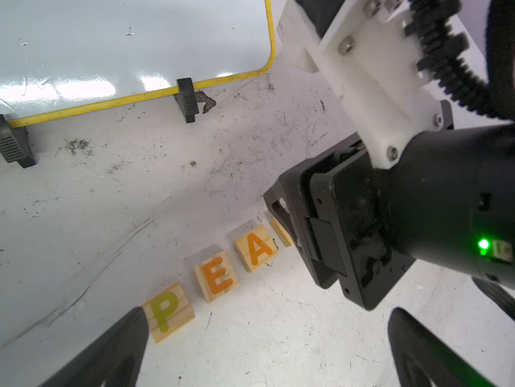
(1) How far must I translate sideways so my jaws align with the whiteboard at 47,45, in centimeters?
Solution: left: 17.0cm
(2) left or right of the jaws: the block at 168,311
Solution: left
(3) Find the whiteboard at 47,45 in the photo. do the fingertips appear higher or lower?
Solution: lower
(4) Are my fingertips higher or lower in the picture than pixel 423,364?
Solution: higher
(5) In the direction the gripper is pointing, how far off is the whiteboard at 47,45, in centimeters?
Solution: around 14.5cm
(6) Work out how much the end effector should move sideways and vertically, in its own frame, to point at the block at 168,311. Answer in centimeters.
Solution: left: 7.7cm, down: 7.2cm
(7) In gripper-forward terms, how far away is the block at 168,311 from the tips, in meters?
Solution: around 0.059m
